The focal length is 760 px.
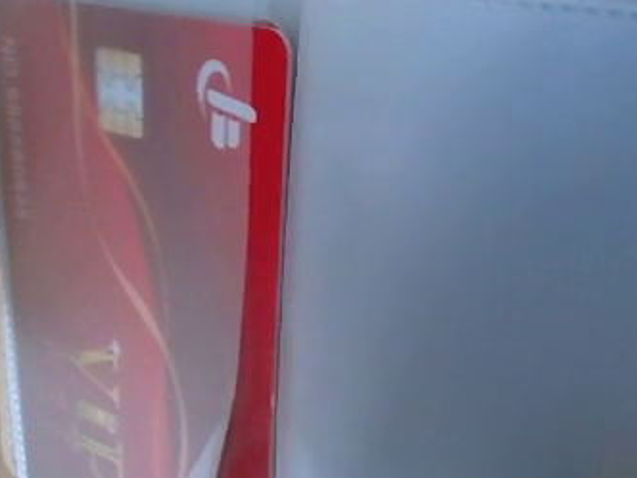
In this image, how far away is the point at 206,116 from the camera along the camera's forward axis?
0.102 metres

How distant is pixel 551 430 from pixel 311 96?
5.0cm

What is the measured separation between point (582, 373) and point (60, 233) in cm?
8.3

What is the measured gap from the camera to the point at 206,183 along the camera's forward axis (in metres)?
0.105

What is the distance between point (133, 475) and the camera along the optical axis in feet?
0.427

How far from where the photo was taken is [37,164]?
124 millimetres

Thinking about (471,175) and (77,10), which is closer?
(471,175)

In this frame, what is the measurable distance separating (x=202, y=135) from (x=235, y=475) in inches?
2.04

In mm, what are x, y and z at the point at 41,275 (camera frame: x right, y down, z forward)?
(-45, 6, 130)

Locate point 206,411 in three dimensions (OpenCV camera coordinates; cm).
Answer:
(-1.7, 2.6, 11.6)

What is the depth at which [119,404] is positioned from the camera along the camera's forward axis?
4.99 inches

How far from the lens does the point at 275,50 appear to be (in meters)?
0.095

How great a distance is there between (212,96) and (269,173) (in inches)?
0.49

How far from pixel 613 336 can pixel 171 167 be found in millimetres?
62

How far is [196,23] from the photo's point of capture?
10.1 centimetres

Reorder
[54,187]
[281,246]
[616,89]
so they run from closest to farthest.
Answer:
[616,89], [281,246], [54,187]

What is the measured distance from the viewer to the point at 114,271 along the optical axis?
4.70 inches

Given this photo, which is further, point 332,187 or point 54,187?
point 54,187

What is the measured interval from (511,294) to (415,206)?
0.016 m

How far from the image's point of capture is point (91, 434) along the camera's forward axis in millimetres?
134

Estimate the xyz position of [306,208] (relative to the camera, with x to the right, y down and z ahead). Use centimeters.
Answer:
(-0.1, -0.4, 9.8)

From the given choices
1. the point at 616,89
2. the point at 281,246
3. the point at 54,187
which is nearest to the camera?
the point at 616,89

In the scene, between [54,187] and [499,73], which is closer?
[499,73]
